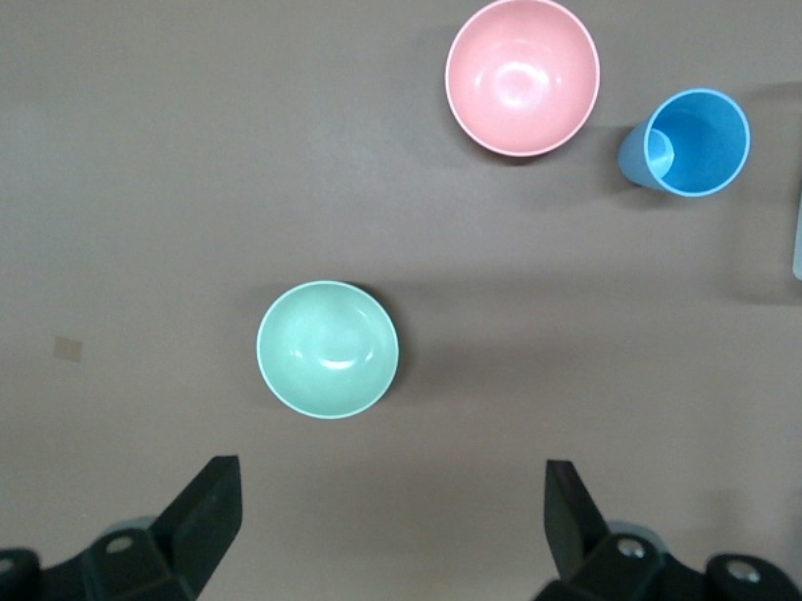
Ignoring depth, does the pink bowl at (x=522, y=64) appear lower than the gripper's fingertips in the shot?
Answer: No.
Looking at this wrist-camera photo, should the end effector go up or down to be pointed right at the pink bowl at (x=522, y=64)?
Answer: Needs to go up.
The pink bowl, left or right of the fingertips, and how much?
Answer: Should be 9.9 cm right.
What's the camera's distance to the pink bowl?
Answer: 48.1 cm, roughly.
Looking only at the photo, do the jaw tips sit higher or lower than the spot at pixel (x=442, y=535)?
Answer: In the photo, the jaw tips appear higher than the spot at pixel (x=442, y=535).
